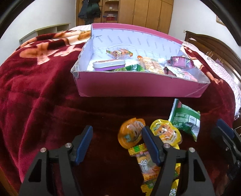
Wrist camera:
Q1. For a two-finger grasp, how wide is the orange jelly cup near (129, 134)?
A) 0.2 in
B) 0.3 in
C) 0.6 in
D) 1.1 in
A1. D)

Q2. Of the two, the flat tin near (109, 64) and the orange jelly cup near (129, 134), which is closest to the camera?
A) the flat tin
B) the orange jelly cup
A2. B)

